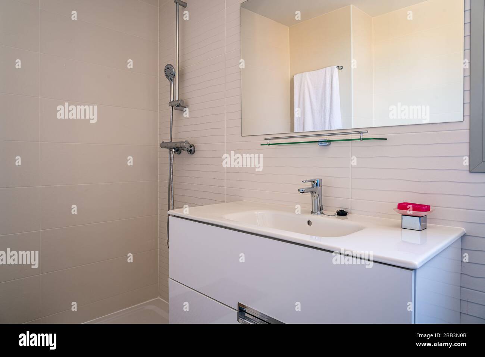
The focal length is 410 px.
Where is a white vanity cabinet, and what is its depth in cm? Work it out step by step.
Position in the image: (300, 282)
Edges: (171, 269), (457, 296)
Size in the image = √((457 − 171)² + (296 − 269)²) = 287 px
True size ≈ 93.9 cm
Distance from the camera = focal length × true size / size in the image = 410 × 93.9 / 287 = 134.1 cm
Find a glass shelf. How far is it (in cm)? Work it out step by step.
Position in the image: (323, 141)
Edges: (260, 144), (386, 138)
Size in the image = √((386 − 260)² + (144 − 138)²) = 126 px
True size ≈ 52.4 cm
Distance from the camera = focal length × true size / size in the image = 410 × 52.4 / 126 = 170.5 cm
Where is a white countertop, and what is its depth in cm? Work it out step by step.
Position in the image: (362, 239)
Edges: (171, 210), (459, 237)
Size in the image = √((459 − 171)² + (237 − 210)²) = 289 px
True size ≈ 92.1 cm
Distance from the camera = focal length × true size / size in the image = 410 × 92.1 / 289 = 130.7 cm
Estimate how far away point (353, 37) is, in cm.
164.5
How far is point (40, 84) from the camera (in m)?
2.198
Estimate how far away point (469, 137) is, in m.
1.368
